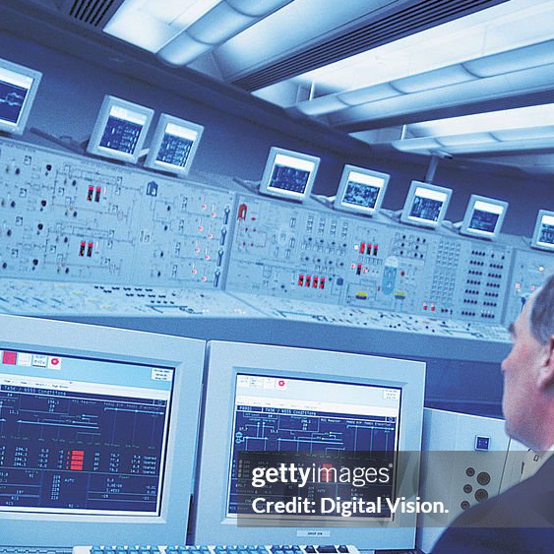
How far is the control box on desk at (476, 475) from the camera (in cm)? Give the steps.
Endpoints: (427, 408), (427, 552)
Real span ~ 36.1 cm
Span in pixels = 552 - 408 = 144 px
Focal length ~ 720 px
Distance = focal length * real span / span in pixels = 720 * 36.1 / 144 = 180.5 cm
